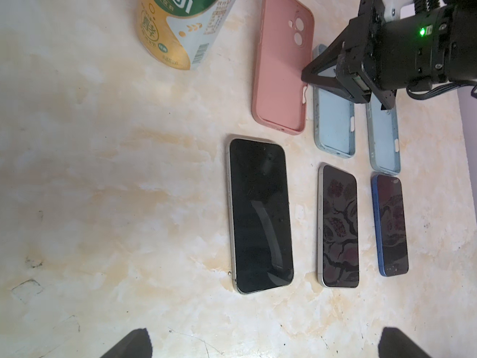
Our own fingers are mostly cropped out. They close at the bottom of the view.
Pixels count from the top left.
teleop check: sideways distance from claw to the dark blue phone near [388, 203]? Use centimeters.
The off-center distance of the dark blue phone near [388, 203] from the gripper centerline is 20.0 cm right.
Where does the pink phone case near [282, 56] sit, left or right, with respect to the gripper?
Relative to my fingers, the pink phone case near [282, 56] is on my right.
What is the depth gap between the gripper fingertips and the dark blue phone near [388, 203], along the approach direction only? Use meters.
In the gripper's forward direction, the gap from the tips to the dark blue phone near [388, 203] measures 0.284 m.
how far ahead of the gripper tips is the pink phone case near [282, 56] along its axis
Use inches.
Moving straight along its axis, the tool tip reaches the level of the pink phone case near [282, 56] after 11.2 in.
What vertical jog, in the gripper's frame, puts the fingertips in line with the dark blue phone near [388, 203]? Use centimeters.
In the gripper's own frame, the vertical correction needed to align with the dark blue phone near [388, 203] is 8.1 cm down.
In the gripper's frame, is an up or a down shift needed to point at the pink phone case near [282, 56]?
In the gripper's own frame, pointing straight at the pink phone case near [282, 56] requires the gripper to move up.
